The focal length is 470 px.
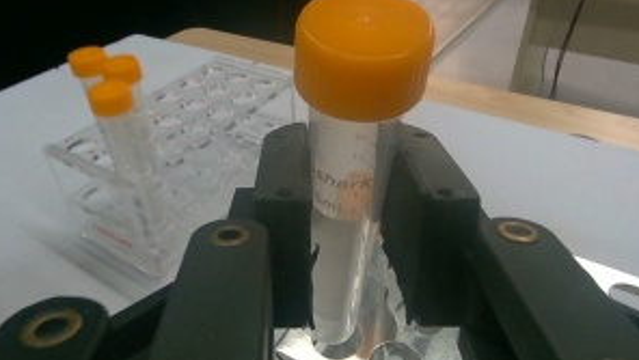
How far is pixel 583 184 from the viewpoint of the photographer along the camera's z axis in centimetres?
35.4

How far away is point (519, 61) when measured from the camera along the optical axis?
1538mm

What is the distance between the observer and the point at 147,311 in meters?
0.076

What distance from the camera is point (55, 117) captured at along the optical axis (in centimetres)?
44.5

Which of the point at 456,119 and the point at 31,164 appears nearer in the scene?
the point at 31,164

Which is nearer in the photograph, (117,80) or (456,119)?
(117,80)

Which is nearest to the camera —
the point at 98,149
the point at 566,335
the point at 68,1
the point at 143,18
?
the point at 566,335

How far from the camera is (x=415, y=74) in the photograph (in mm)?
69

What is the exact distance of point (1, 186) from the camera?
36.1 cm

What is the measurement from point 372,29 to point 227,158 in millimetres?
268

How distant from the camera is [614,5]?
130.2 centimetres

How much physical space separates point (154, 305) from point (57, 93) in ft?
1.614

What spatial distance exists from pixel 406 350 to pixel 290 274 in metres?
0.102

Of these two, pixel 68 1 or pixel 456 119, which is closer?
pixel 456 119

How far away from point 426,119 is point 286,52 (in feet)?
0.830

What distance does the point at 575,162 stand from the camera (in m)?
0.377

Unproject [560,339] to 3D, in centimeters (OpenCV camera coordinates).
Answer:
(2.7, 1.8, 5.3)

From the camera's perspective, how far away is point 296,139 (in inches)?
3.82

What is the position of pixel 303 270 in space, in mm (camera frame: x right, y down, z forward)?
(-3, 16, 82)

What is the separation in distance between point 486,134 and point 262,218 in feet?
1.217

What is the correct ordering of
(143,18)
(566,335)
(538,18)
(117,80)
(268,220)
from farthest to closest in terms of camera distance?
(538,18) > (143,18) > (117,80) > (268,220) > (566,335)

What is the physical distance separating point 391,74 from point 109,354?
5.3 centimetres

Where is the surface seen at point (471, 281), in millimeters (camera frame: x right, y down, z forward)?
(26, 17, 80)
